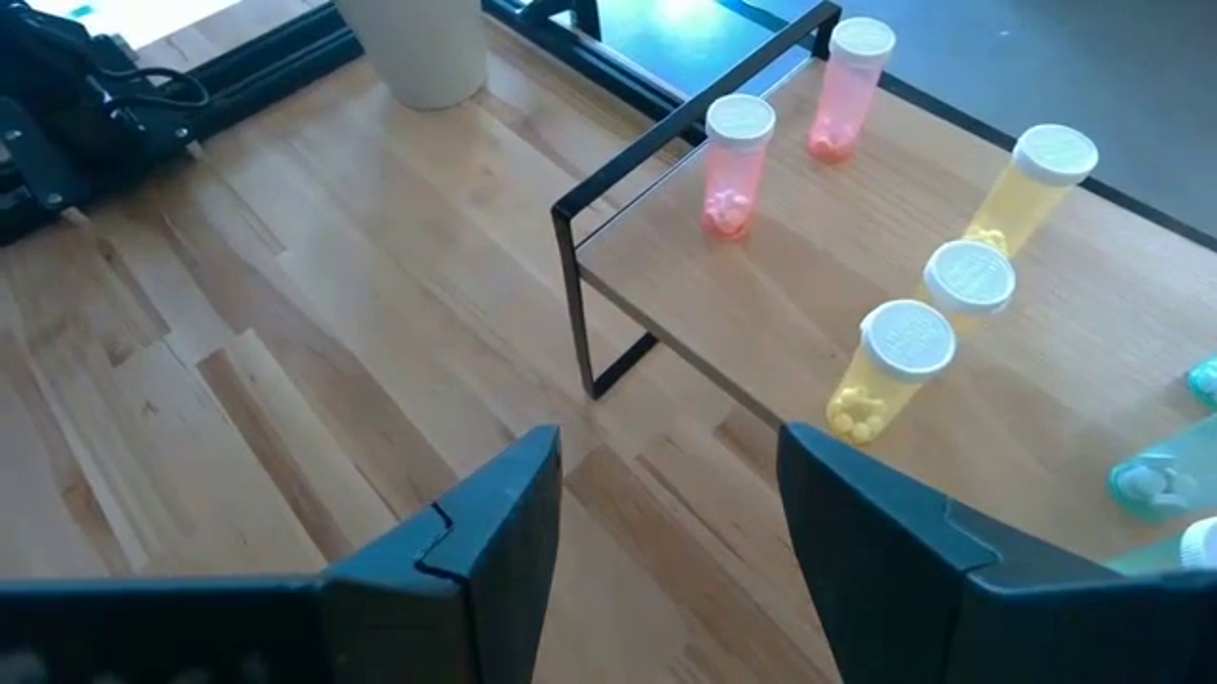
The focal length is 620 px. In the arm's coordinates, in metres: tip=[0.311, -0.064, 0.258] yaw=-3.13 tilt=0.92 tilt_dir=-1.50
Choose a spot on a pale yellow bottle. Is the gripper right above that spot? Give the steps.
Pale yellow bottle: pixel (1054, 158)
Where the gripper would land: (678, 636)
Error right in the image ≈ 0.145 m
Error up in the image ≈ 0.135 m
Image right, in the arm's axes = (cos(yaw), sin(yaw)) = (cos(-3.13), sin(-3.13)) = (-1.000, -0.012)
Image up, in the arm's axes = (-sin(yaw), cos(yaw)) = (0.012, -1.000)
Move = error right × image right + error up × image up = 0.145 × (-1.000, -0.012) + 0.135 × (0.012, -1.000) = (-0.143, -0.137) m
Goal = tip + move = (0.311, -0.064) + (-0.143, -0.137) = (0.168, -0.201) m
Distance to move = √((-0.143)² + (-0.137)²) = 0.198 m
Lined up (within 0.02 m)? 0.198 ≥ 0.02, so no
